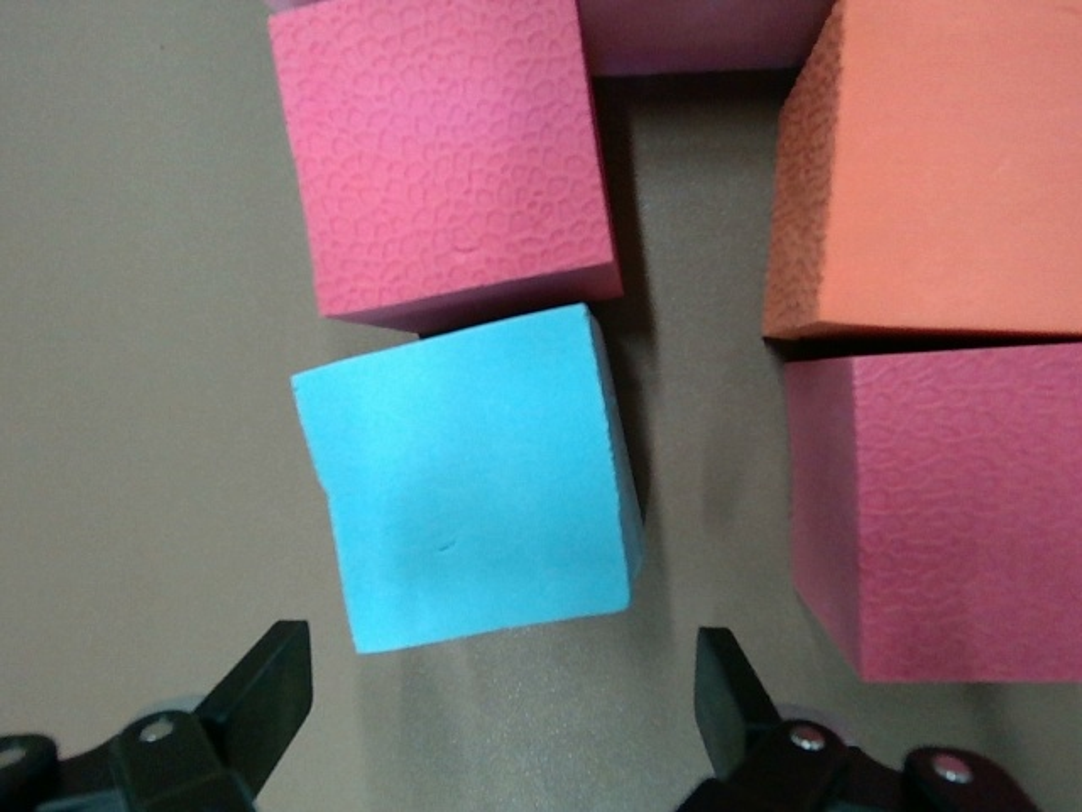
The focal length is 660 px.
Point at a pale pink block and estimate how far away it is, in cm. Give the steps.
Location: (937, 460)
Opposite edges: (933, 354), (933, 680)
Size in the image = 680 − 354 = 326 px
Real size ≈ 6.0 cm
Distance from the camera = focal length × real size ÷ size in the image = 660 × 6.0 ÷ 326 = 12.1 cm
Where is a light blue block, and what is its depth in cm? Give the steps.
Location: (470, 455)
Opposite edges: (441, 337), (505, 626)
Size in the image = √((505 − 441)² + (626 − 337)²) = 296 px
Real size ≈ 5.8 cm
Distance from the camera = focal length × real size ÷ size in the image = 660 × 5.8 ÷ 296 = 12.9 cm
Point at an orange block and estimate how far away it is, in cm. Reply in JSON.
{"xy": [930, 190], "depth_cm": 11.3}
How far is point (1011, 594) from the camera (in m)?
0.116
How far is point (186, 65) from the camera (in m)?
0.192
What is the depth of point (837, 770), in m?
0.098
